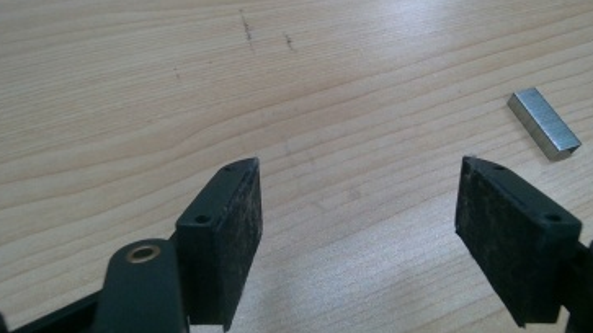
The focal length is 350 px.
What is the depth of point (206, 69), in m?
0.19
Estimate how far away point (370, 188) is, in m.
0.15
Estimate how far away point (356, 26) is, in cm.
20.7
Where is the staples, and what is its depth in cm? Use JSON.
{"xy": [543, 123], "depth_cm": 16.1}
